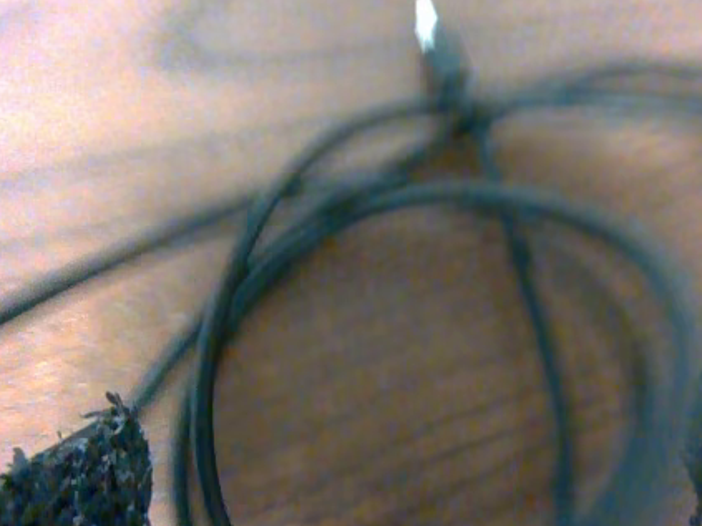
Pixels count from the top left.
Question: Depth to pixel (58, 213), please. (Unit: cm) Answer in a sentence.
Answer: It's 15.3 centimeters away.

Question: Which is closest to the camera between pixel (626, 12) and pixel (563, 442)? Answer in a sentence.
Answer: Pixel (563, 442) is closer to the camera.

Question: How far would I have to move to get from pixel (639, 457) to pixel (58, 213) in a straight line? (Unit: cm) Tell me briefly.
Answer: Around 16.1 centimeters, point to point.

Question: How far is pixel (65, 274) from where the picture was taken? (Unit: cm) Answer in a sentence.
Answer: It's 14.7 centimeters away.

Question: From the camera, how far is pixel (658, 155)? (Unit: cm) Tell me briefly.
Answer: Somewhere near 14.0 centimeters.

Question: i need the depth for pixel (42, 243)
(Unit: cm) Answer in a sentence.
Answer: It's roughly 15.1 centimeters from the lens.

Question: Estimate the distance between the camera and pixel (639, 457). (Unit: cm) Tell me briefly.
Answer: 12.0 centimeters, roughly.

